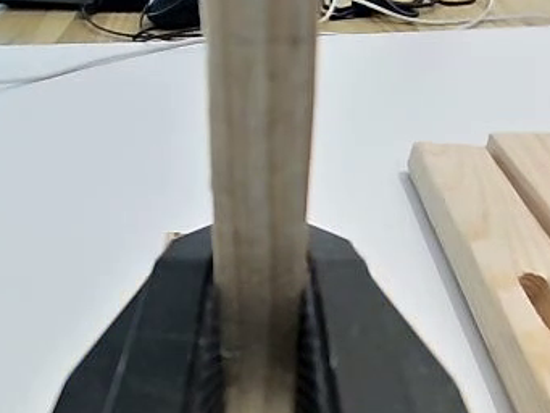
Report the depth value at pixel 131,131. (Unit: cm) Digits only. 28.6
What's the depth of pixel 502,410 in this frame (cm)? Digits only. 14.9
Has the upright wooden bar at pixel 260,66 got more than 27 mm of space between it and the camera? yes
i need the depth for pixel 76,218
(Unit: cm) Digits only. 22.2
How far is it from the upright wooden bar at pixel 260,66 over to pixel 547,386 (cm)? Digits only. 12.6
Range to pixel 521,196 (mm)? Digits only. 207
